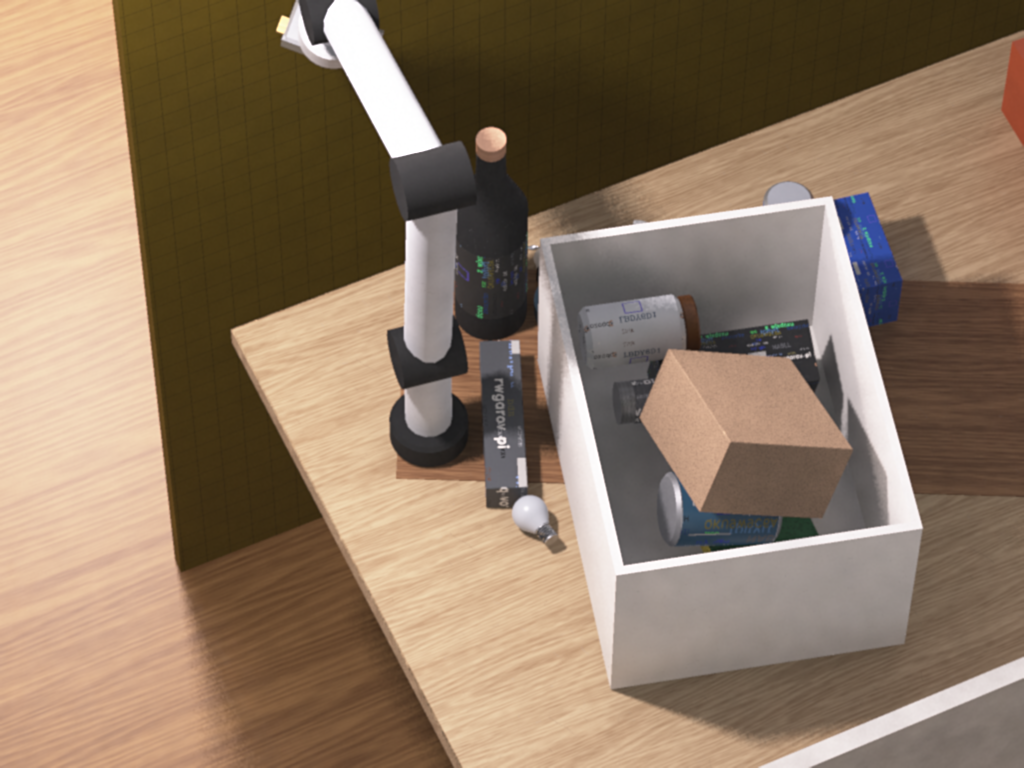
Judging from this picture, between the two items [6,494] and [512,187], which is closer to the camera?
[512,187]

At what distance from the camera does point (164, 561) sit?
17.858 ft

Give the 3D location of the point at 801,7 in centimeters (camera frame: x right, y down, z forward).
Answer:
(33.3, -43.3, 505.7)

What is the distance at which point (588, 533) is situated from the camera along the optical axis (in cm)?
436.8

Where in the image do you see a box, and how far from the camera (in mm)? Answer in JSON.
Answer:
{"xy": [745, 434], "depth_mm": 4242}

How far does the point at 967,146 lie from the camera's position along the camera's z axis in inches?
187.15

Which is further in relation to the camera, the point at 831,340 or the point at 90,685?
the point at 90,685

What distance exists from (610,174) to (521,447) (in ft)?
2.44

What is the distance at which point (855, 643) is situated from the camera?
4389 mm

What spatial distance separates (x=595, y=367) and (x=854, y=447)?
283mm

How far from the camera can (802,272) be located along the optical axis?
4.53 m

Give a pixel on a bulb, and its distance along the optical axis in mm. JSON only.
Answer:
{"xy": [534, 518], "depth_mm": 4452}

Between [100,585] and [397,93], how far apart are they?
1395 millimetres

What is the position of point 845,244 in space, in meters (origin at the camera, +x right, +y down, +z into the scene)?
(0.348, -0.146, 4.586)

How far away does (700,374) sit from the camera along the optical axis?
4.31 m

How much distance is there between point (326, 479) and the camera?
14.808 ft

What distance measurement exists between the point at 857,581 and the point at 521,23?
870mm

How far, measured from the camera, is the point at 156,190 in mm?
4782
